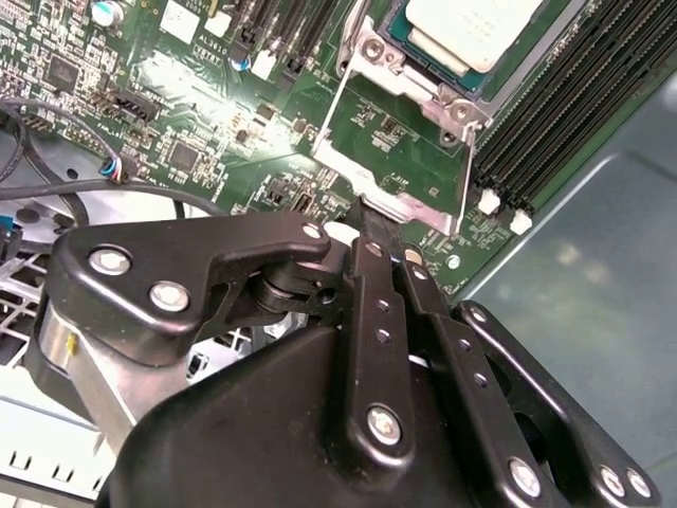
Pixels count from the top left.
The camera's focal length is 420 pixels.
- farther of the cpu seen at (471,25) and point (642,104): point (642,104)
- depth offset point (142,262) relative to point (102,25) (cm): -9.4
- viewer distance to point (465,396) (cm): 7.8
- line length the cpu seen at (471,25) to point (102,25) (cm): 14.7
